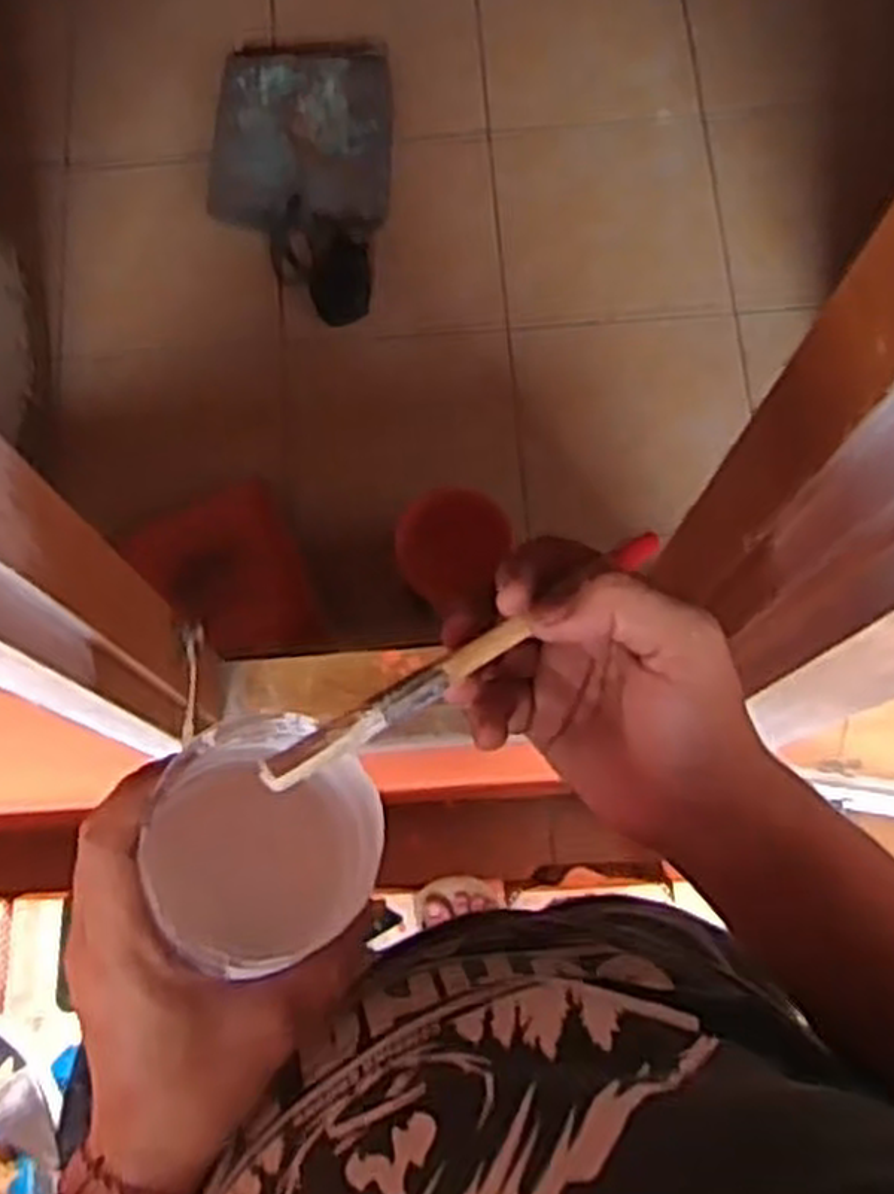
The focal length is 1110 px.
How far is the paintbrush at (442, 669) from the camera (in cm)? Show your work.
Edges: (263, 784), (660, 545)
Actual size parallel to the image plane ≈ 15.4 cm
Size in the image = sqrt((660 - 263)^2 + (784 - 545)^2) = 463 px
Distance = focal length * actual size / size in the image = 1110 * 15.4 / 463 = 36.9 cm
